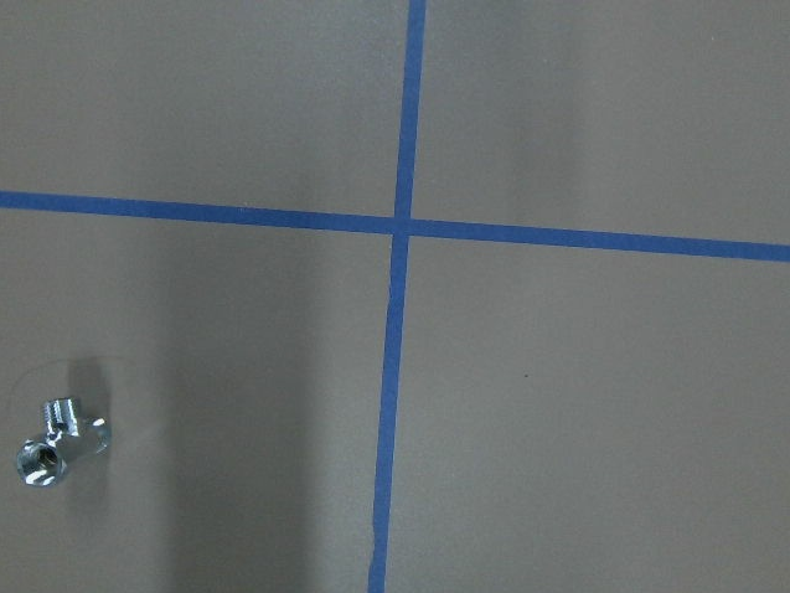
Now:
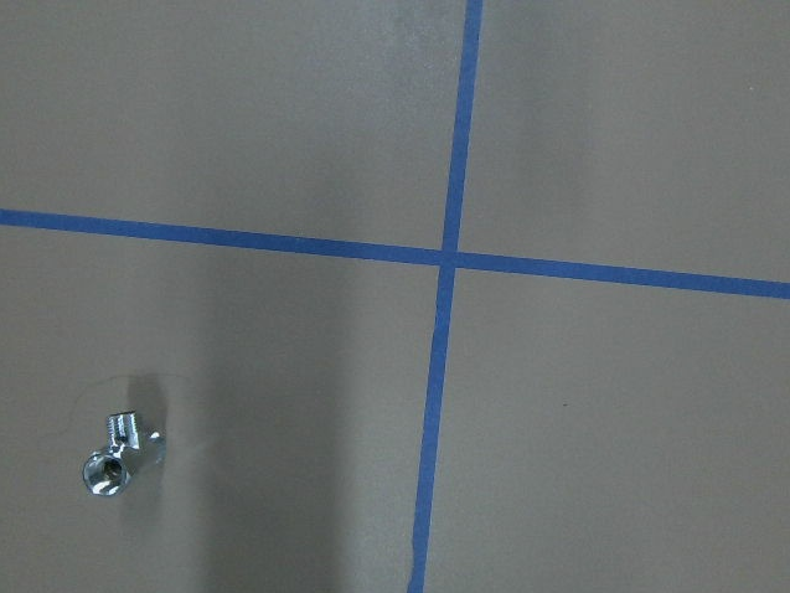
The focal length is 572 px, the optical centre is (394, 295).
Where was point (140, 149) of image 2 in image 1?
[70, 118]
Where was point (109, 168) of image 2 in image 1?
[38, 139]
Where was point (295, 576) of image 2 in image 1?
[252, 562]
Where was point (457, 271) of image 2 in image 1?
[410, 239]
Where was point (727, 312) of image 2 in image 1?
[693, 273]
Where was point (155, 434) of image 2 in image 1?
[99, 421]
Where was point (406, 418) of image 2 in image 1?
[362, 395]
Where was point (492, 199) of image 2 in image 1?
[446, 161]
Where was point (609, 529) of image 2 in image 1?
[576, 502]
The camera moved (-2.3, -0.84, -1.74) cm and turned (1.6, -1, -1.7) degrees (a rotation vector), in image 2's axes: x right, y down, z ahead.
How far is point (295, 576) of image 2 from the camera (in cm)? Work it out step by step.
Same point in image 1: (252, 562)
Lens distortion: small
Without the rotation = (252, 562) rotated by (-1.6, 1, 1.7) degrees = (253, 576)
Disparity in x = 253 - 295 = -42 px
Pixels from centre = 253 - 394 = -141 px
Depth = (focal length * move right - pixels from centre * move ahead) / disparity = (572 * (-2.3) - (-141) * (-1.74)) / (-42) = (-1315.6 - 245.34) / (-42) = -1560.94 / (-42) = 37.2 cm
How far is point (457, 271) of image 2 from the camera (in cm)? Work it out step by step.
Same point in image 1: (410, 239)
Lens distortion: small
Without the rotation = (410, 239) rotated by (-1.6, 1, 1.7) degrees = (421, 256)
Disparity in x = 421 - 457 = -36 px
Pixels from centre = 421 - 394 = 27 px
Depth = (focal length * move right - pixels from centre * move ahead) / disparity = (572 * (-2.3) - 27 * (-1.74)) / (-36) = (-1315.6 - (-46.98)) / (-36) = -1268.62 / (-36) = 35.2 cm
